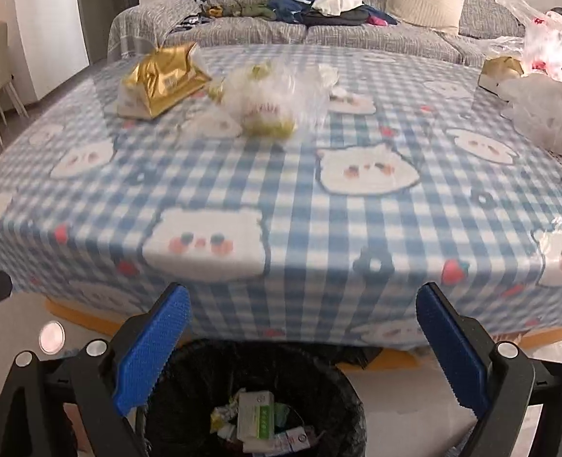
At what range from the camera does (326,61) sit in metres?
0.510

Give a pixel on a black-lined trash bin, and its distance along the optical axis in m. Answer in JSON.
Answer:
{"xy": [338, 413], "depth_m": 0.331}

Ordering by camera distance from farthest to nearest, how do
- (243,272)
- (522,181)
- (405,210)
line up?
(522,181)
(405,210)
(243,272)

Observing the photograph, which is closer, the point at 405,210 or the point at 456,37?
the point at 405,210

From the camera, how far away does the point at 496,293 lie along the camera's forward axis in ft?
0.681

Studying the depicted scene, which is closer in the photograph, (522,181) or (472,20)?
(522,181)

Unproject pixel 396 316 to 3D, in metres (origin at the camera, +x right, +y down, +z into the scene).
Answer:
(0.101, 0.079, 0.243)

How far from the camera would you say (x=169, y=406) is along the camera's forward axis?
0.346 m

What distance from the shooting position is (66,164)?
30.8cm

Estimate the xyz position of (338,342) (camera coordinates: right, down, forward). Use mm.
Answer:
(60, 124, 304)

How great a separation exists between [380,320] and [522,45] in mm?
653

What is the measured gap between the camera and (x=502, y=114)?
372mm

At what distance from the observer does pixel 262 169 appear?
0.279m

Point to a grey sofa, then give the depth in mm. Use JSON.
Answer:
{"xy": [331, 36], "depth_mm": 963}

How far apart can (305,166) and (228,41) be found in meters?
1.043

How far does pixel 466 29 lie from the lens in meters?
1.182

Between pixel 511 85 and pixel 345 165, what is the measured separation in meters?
0.400

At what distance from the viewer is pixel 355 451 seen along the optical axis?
0.262m

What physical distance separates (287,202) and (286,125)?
78mm
